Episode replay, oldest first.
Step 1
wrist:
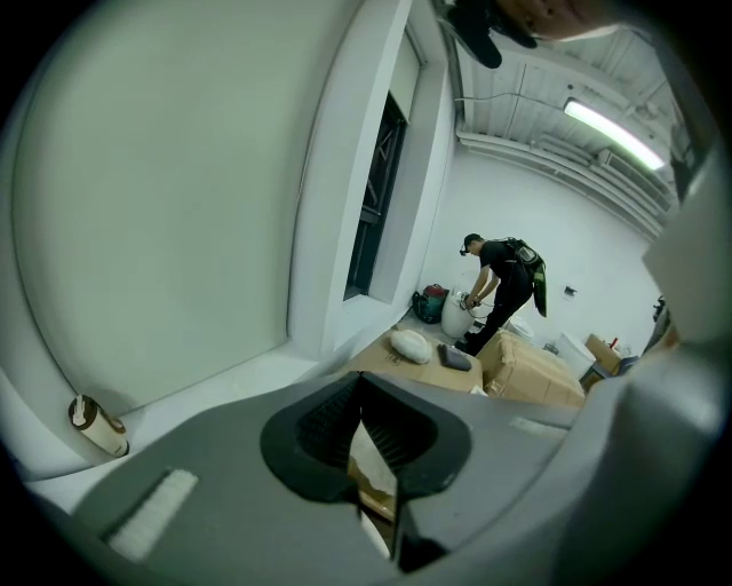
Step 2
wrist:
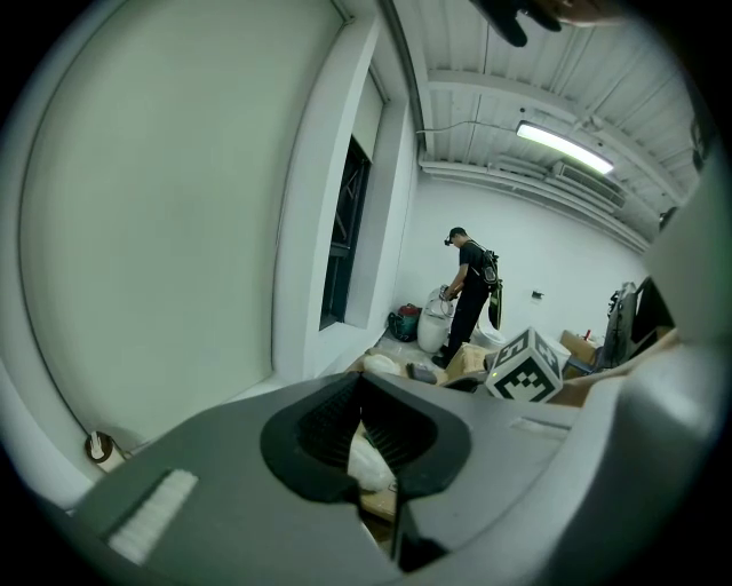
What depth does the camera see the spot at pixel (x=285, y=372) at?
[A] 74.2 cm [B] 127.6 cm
A
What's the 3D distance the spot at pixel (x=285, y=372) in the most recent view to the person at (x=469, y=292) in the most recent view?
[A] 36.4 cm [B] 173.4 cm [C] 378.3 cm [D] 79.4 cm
B
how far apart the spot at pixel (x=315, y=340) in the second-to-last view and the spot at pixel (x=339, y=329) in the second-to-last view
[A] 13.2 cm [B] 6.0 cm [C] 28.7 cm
C
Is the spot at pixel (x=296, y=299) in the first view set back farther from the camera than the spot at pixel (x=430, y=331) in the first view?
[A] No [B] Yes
A
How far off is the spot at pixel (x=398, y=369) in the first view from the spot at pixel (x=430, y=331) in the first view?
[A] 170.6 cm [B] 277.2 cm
A
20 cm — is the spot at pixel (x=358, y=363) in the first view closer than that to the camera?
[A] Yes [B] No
B
